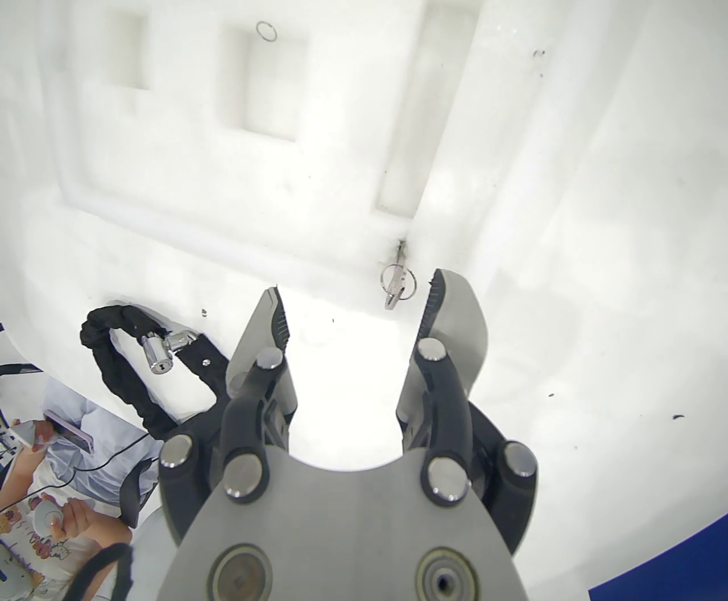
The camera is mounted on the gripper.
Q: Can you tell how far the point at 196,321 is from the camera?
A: Roughly 271 millimeters from the viewpoint.
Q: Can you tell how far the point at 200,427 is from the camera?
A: Roughly 73 millimeters from the viewpoint.
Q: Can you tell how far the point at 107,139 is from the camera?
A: Roughly 173 millimeters from the viewpoint.
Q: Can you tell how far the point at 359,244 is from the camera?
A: Roughly 156 millimeters from the viewpoint.
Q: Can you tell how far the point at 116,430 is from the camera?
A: Roughly 586 millimeters from the viewpoint.
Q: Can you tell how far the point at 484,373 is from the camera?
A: Roughly 204 millimeters from the viewpoint.
